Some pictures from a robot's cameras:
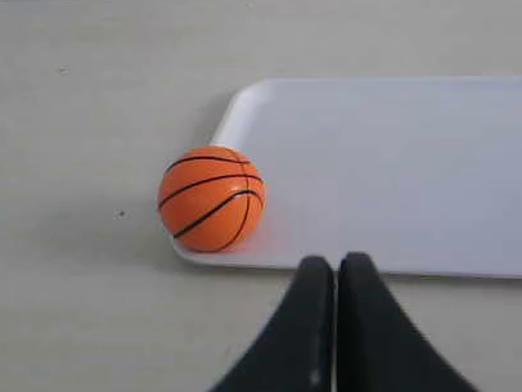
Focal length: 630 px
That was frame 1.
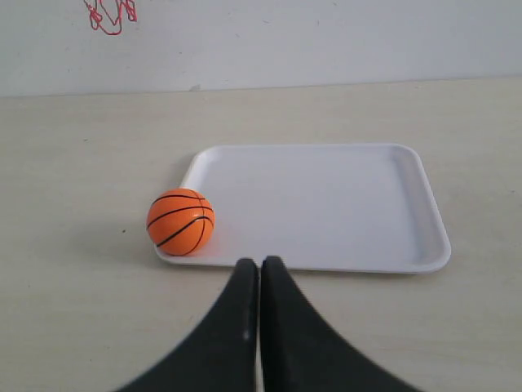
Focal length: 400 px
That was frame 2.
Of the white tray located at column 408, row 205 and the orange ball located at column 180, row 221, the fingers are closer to the orange ball.
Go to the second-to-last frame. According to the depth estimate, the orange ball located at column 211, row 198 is 33.9cm from the camera.
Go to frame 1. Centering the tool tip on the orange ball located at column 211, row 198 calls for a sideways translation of 6.4cm left.
